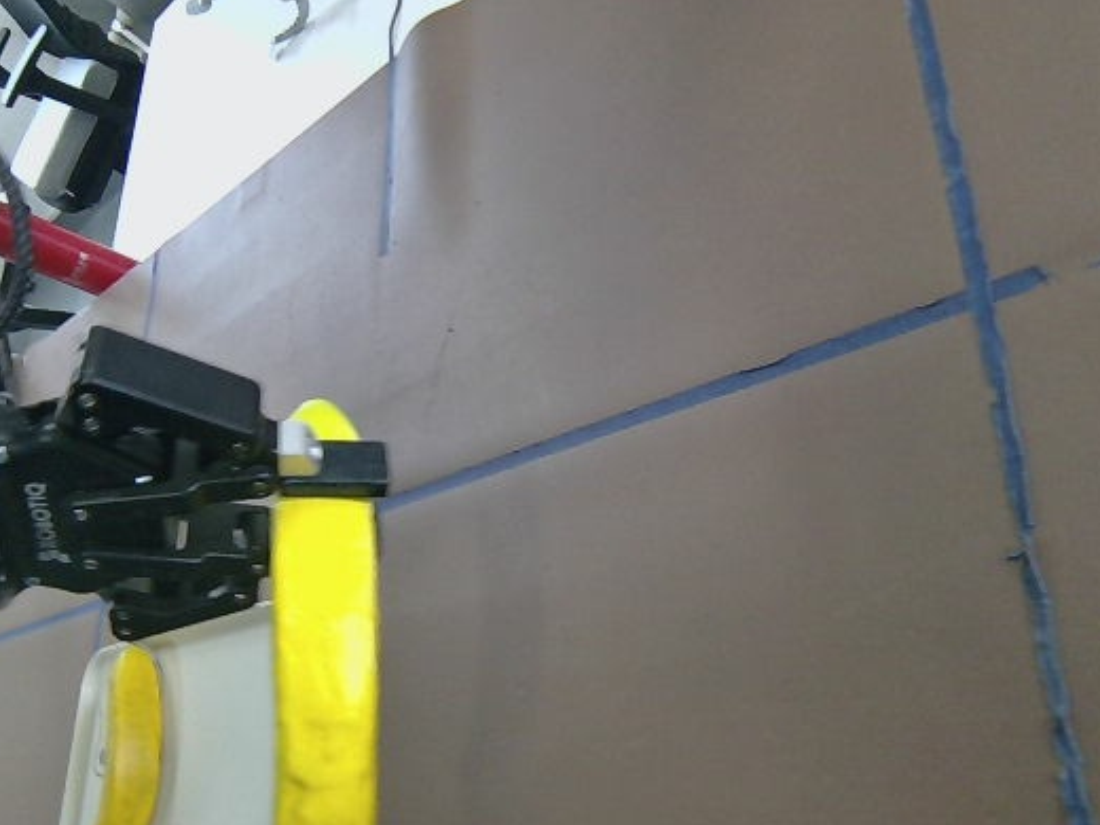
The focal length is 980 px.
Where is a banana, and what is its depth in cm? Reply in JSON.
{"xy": [125, 811], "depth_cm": 75.4}
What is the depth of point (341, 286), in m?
0.780
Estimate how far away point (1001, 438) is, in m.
0.386
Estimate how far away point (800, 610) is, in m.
0.427
